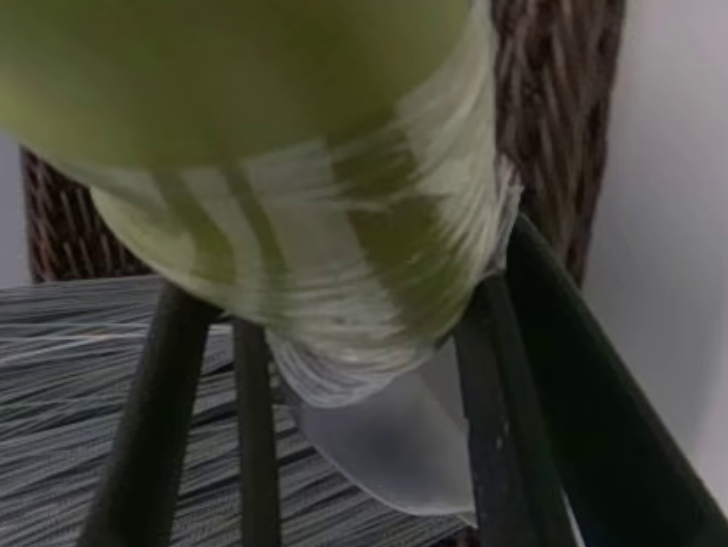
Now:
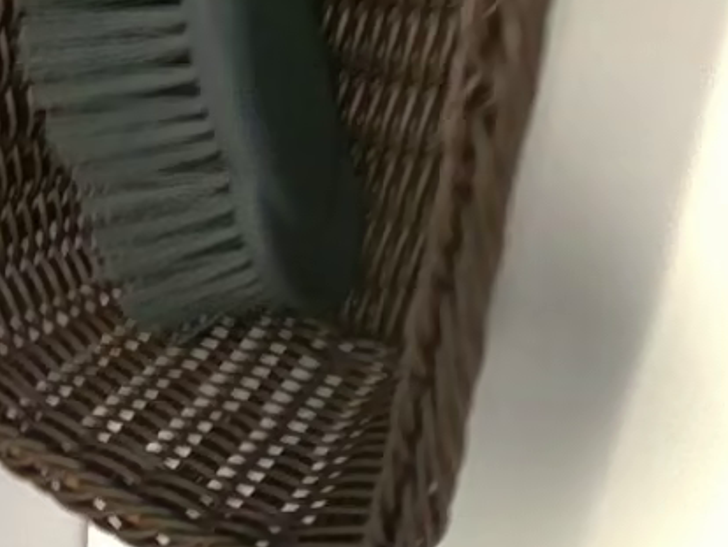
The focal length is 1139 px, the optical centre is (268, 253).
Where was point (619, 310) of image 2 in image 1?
[691, 353]
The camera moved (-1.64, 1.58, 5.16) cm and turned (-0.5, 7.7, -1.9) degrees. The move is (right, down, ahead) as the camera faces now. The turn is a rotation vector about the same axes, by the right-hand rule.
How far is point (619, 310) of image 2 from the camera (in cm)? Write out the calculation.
Match in image 1: (691, 353)
Lens distortion: small
Corrected for the turn = (691, 353) rotated by (0.5, -7.7, 1.9) degrees = (521, 350)
Shift in x = 521 − 619 = -98 px
Pixels from centre = 521 − 268 = 253 px
Depth = (focal length × move right − pixels from centre × move ahead) / shift = (1139 × (-1.64) − 253 × 5.16) / (-98) = (-1867.96 − 1305.48) / (-98) = -3173.44 / (-98) = 32.4 cm
